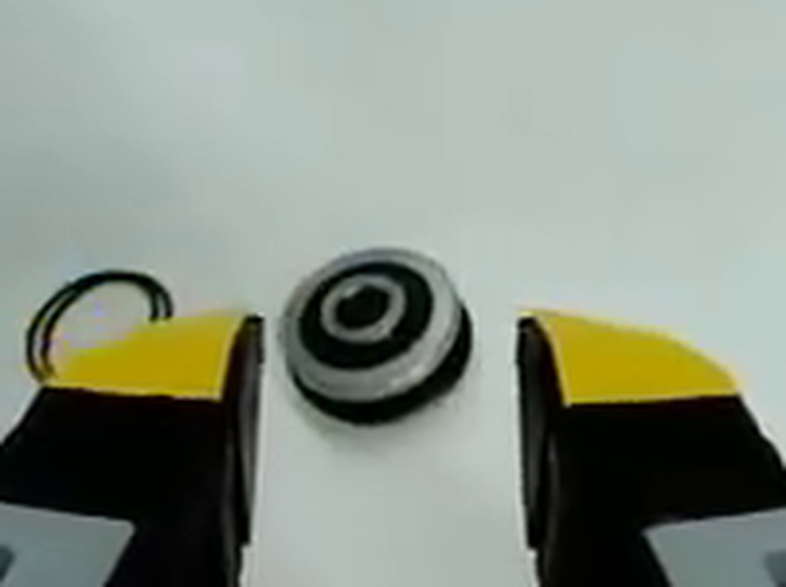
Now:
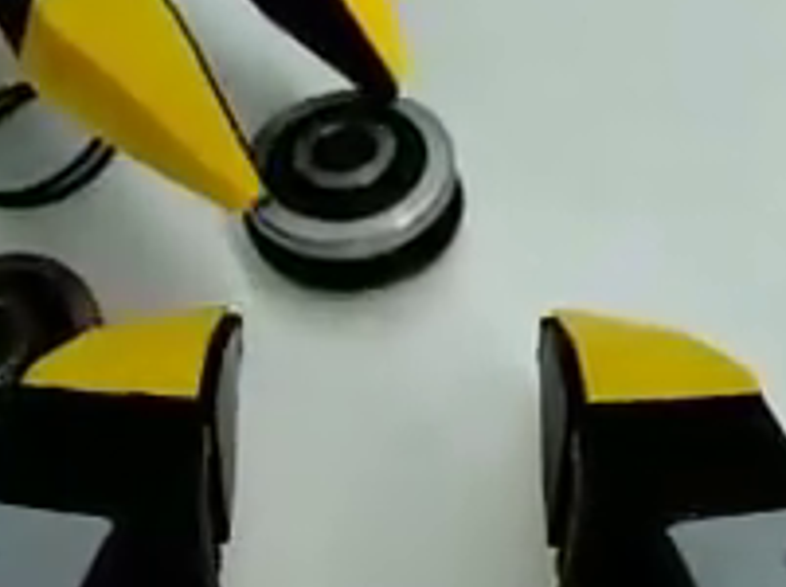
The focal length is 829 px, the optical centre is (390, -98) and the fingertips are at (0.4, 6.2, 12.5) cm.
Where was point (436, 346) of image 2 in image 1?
[451, 465]
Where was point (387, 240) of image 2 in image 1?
[404, 380]
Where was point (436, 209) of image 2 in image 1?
[445, 345]
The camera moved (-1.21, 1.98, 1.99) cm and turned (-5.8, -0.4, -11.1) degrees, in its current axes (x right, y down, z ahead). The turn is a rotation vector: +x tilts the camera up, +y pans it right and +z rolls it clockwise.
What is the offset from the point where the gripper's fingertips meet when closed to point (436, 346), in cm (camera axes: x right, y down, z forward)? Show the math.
In image 1: (451, 465)
Lens distortion: too large to triangulate
Depth: about 13.3 cm
Right of the camera: about 0.8 cm
Down from the camera: about 7.9 cm
Offset = (right, down, depth) - fingertips = (0.8, 7.9, 13.3) - (0.4, 6.2, 12.5) = (0.4, 1.7, 0.8) cm
If I closed now, would that point be between the fingertips? maybe
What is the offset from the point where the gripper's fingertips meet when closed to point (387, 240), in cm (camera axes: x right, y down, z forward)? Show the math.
In image 1: (404, 380)
Lens distortion: too large to triangulate
Depth: about 13.7 cm
Right of the camera: about -0.1 cm
Down from the camera: about 5.9 cm
Offset = (right, down, depth) - fingertips = (-0.1, 5.9, 13.7) - (0.4, 6.2, 12.5) = (-0.5, -0.3, 1.2) cm
If I closed now, would that point be between the fingertips? maybe
